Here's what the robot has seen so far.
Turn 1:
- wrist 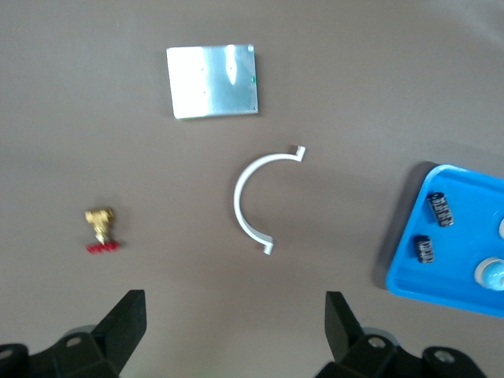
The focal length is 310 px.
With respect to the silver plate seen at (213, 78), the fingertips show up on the right side of the frame.
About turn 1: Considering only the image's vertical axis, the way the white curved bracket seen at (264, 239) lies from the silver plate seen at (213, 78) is down.
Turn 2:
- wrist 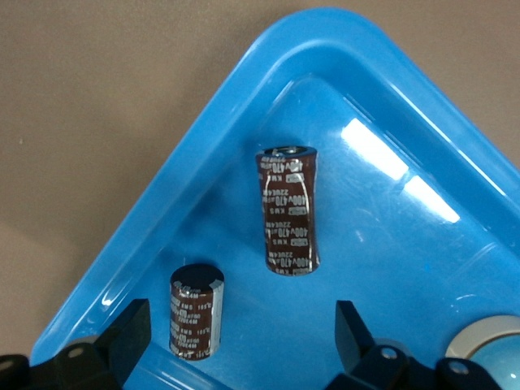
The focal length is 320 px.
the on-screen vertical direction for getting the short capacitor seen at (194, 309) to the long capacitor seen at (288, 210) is up
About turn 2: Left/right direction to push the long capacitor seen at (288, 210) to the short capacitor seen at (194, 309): left.
